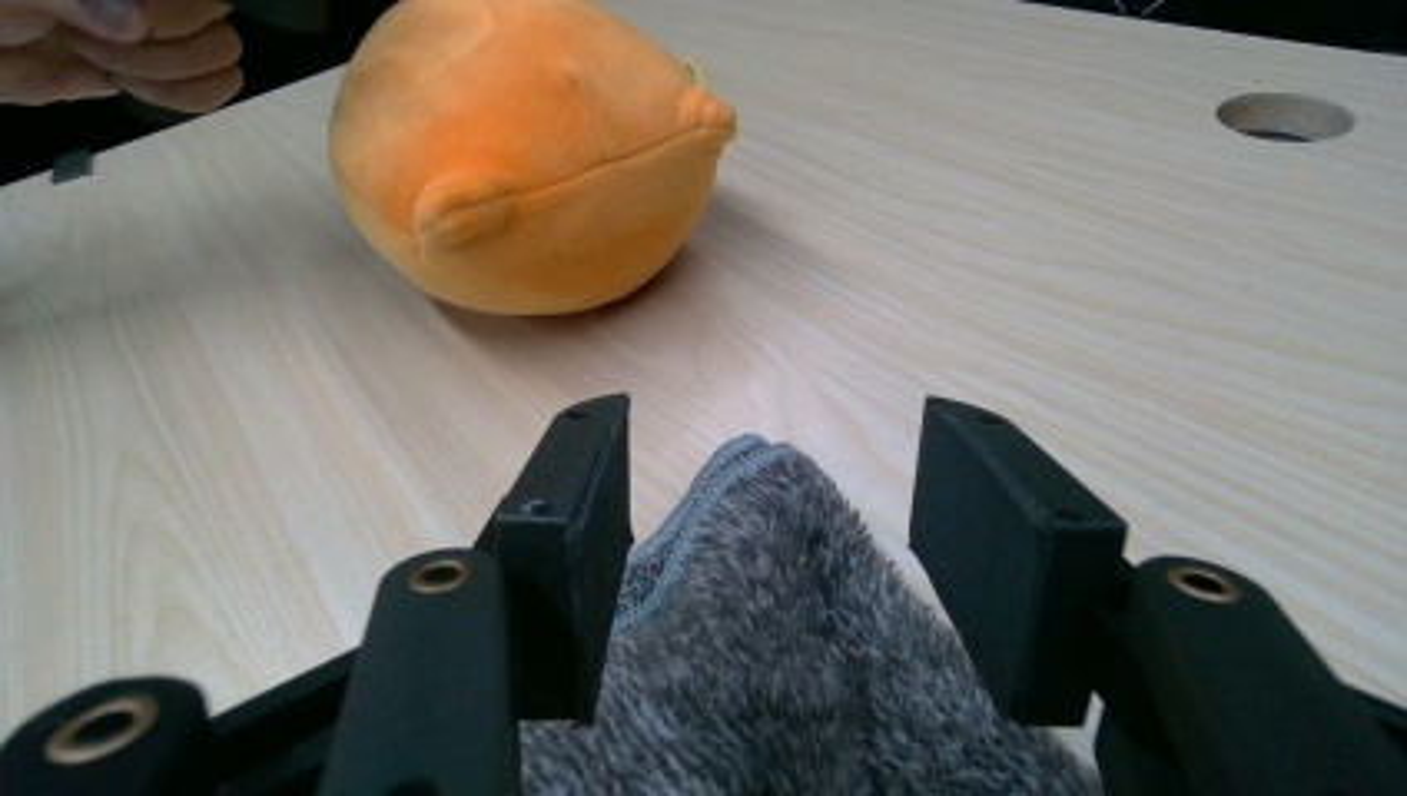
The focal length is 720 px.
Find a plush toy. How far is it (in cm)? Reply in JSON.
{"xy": [516, 157], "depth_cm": 20.7}
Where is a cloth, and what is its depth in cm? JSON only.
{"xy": [781, 648], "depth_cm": 13.1}
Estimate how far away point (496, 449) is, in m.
0.231
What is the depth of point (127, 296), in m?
0.337
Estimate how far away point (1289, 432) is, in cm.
19.4
